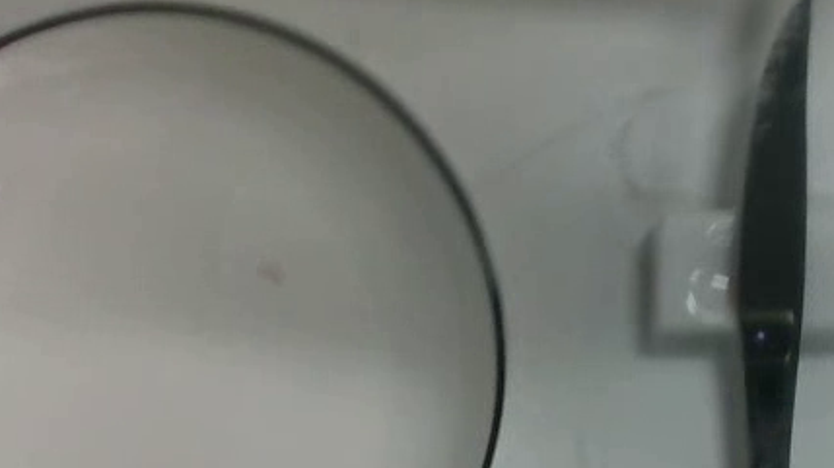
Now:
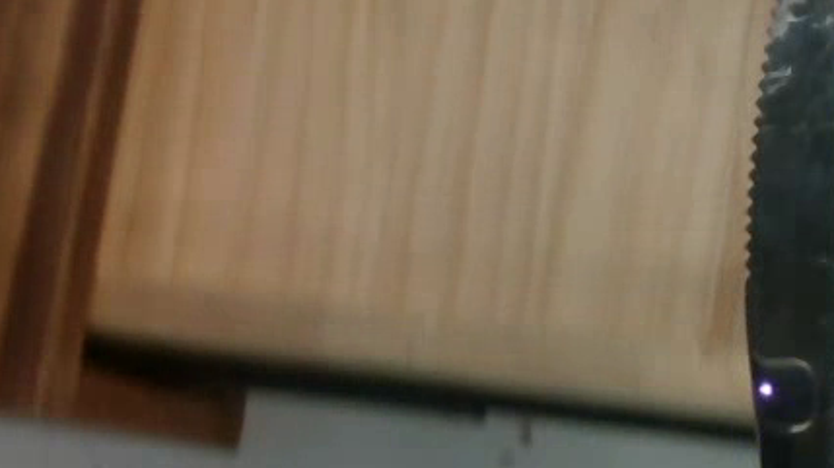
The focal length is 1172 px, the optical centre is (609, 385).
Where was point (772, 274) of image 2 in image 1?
moved
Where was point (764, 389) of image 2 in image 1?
moved
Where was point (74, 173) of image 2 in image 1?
out of view
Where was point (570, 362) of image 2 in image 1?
out of view
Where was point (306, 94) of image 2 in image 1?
out of view
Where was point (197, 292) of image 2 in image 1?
out of view
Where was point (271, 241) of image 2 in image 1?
out of view
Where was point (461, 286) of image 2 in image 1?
out of view
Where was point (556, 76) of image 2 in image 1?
out of view
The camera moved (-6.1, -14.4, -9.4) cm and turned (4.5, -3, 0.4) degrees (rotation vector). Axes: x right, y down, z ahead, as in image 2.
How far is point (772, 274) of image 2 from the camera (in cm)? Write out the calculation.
Same point in image 1: it moved, so can't triangulate
Depth: about 17.1 cm
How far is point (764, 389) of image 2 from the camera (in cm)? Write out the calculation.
Same point in image 1: it moved, so can't triangulate
Depth: about 17.3 cm
